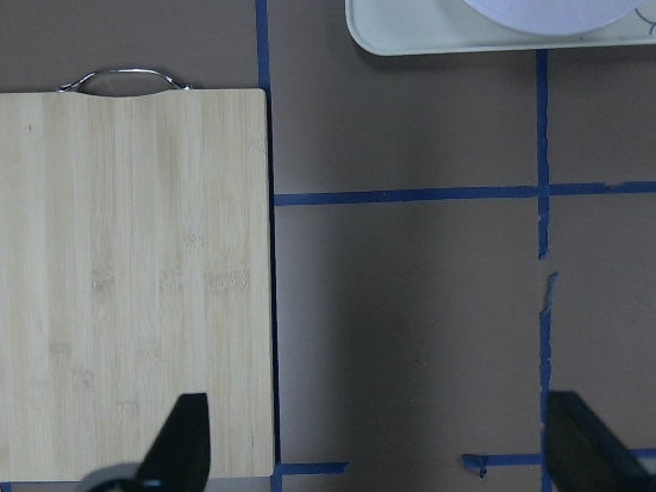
To grasp the bamboo cutting board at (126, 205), the jaws have to slide left.
The gripper's remaining advance to be level with the bamboo cutting board is 31 cm.
